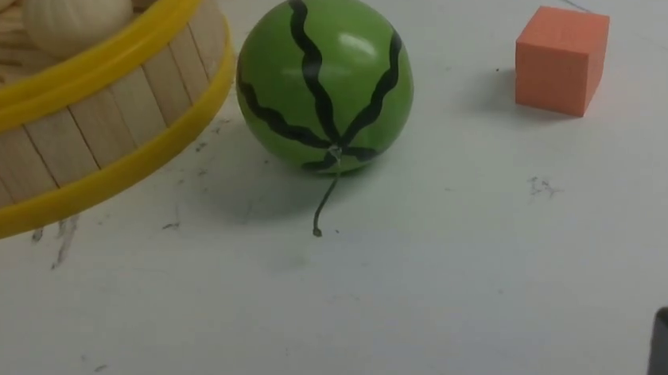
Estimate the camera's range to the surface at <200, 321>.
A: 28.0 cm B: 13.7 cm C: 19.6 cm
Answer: A: 28.0 cm
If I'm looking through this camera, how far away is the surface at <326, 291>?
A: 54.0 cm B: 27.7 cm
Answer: B: 27.7 cm
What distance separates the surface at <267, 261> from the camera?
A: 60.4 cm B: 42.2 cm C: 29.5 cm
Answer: C: 29.5 cm
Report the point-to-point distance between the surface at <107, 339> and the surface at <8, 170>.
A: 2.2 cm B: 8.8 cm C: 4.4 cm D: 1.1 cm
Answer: B: 8.8 cm
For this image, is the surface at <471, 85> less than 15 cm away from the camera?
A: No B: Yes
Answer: A: No
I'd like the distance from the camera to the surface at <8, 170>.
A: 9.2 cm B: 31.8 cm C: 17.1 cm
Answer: B: 31.8 cm
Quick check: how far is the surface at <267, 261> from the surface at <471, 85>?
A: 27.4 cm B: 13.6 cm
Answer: B: 13.6 cm
